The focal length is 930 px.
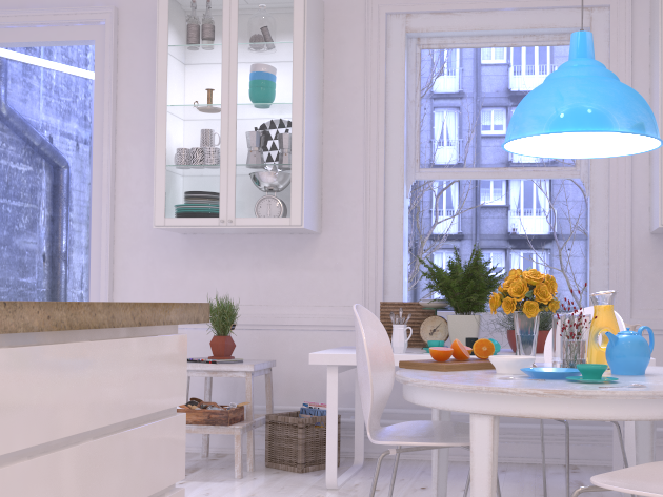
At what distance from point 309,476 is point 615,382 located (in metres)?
2.31

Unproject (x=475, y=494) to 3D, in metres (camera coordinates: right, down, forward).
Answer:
(0.38, 0.66, 2.46)

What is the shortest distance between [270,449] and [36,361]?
351 cm

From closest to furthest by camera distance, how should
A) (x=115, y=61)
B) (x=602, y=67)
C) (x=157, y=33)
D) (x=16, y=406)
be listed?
(x=16, y=406), (x=602, y=67), (x=157, y=33), (x=115, y=61)

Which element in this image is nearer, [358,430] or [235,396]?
[358,430]

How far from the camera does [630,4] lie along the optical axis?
195 inches

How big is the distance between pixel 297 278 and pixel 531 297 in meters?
2.39

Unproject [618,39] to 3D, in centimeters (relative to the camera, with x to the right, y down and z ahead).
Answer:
(155, -113, 496)

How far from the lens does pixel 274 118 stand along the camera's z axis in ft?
16.2

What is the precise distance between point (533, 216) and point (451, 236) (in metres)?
0.75

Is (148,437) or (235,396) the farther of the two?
(235,396)

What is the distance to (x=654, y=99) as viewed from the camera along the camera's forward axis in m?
4.73

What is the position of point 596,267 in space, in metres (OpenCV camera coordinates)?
(1.43, 0.10, 4.95)

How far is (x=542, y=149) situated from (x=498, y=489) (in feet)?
4.26

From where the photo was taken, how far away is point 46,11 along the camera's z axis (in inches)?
223

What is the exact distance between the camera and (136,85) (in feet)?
18.2

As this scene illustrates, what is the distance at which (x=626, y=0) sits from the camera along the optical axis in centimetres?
495

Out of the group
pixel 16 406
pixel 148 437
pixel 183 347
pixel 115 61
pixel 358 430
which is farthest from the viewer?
pixel 115 61

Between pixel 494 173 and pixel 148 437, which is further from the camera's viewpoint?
pixel 494 173

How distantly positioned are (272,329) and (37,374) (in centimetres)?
390

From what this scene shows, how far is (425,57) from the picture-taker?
5.34m

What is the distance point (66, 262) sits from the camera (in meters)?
6.50

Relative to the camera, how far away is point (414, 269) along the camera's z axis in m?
6.87
